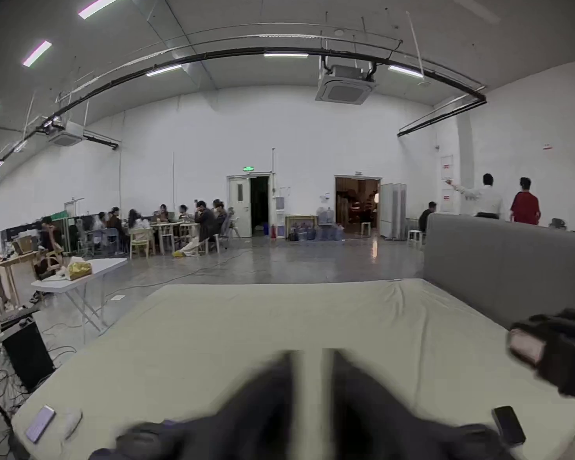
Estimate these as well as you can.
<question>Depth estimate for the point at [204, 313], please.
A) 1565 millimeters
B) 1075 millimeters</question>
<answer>B) 1075 millimeters</answer>
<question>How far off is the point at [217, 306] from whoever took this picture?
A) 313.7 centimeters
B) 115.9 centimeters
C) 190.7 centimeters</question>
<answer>B) 115.9 centimeters</answer>
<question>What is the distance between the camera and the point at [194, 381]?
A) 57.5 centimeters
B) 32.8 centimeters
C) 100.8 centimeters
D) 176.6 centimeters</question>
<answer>A) 57.5 centimeters</answer>
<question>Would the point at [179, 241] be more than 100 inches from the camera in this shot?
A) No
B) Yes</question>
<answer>B) Yes</answer>
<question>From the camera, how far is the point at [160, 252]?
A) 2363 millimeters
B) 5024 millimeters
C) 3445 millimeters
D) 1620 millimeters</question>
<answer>B) 5024 millimeters</answer>
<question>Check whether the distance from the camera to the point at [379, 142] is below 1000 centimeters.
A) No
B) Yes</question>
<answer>B) Yes</answer>
